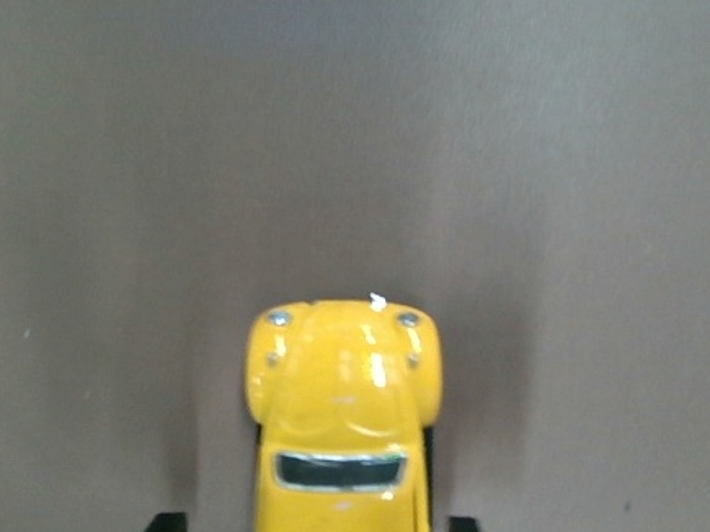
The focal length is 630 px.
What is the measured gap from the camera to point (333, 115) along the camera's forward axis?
17.0 cm

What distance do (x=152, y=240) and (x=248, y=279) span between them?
0.03 meters

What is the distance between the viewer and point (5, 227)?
17.0 cm

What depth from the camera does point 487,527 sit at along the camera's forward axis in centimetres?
16.6

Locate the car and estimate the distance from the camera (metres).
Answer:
[341, 492], 0.133 metres

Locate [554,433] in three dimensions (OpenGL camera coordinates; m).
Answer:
(0.054, -0.045, -0.167)

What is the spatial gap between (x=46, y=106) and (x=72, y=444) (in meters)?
0.09

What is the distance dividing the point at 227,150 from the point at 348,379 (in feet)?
0.24

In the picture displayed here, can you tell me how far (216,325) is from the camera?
16.9 centimetres

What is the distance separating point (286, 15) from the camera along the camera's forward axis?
6.73 inches

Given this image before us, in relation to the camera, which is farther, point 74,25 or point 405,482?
point 74,25

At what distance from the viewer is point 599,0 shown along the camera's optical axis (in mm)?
171

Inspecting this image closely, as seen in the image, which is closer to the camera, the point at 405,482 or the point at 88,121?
the point at 405,482

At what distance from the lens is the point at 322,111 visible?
0.559ft

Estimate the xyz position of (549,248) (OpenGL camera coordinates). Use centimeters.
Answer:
(5.2, 0.4, -16.9)

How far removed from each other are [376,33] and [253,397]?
0.10m

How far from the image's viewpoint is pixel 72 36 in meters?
0.17
